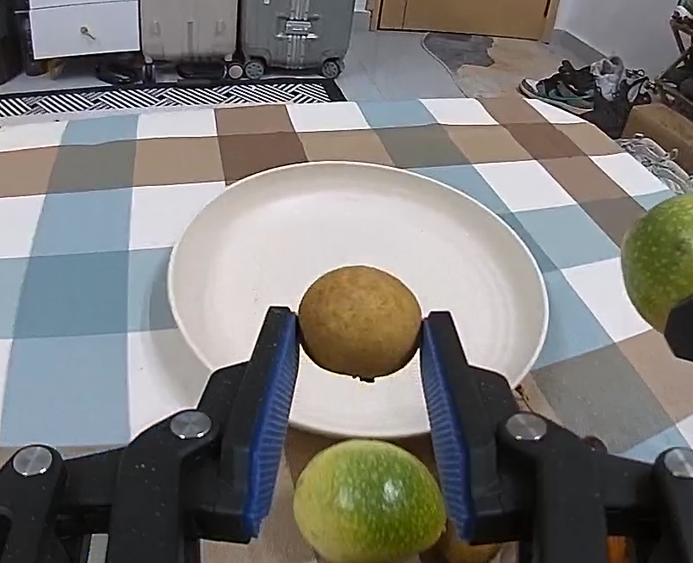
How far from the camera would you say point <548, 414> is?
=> 24.5 centimetres.
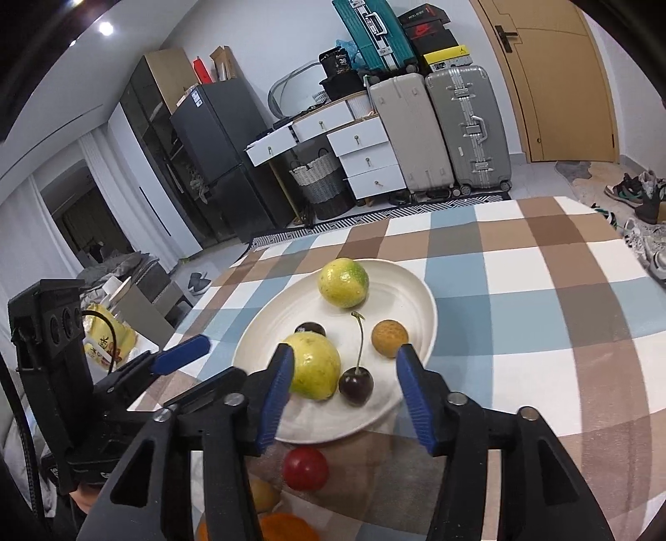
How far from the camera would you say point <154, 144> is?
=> 174.0 centimetres.
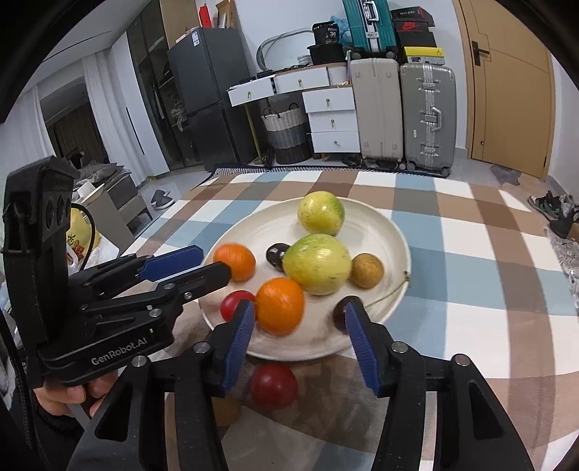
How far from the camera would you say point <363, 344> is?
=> 8.5 centimetres.
